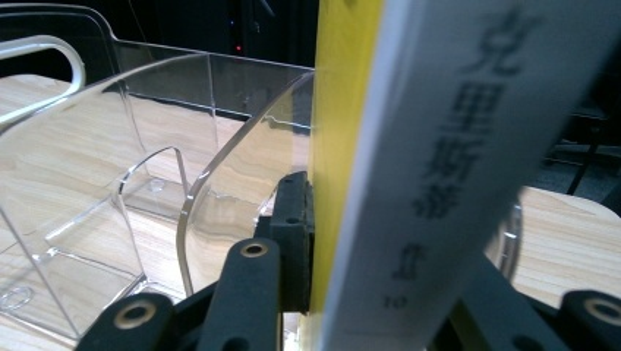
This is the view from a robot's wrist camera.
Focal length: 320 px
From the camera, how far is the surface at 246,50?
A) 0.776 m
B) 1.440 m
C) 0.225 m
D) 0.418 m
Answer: B
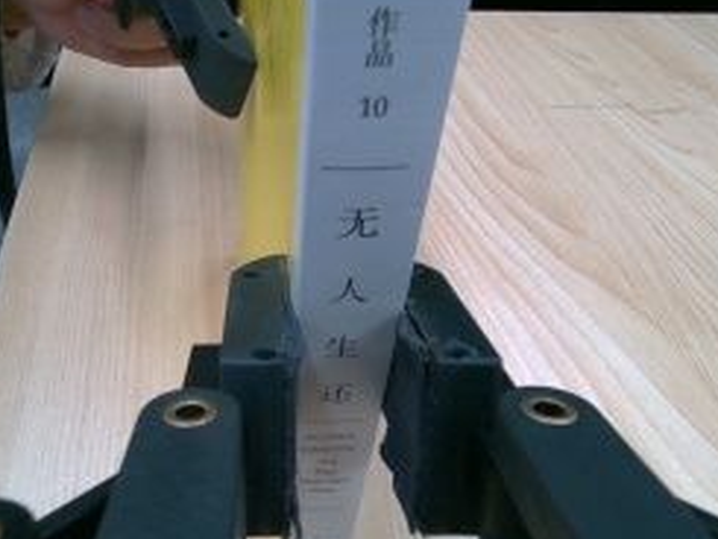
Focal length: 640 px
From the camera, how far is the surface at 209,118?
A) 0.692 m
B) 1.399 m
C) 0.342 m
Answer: C
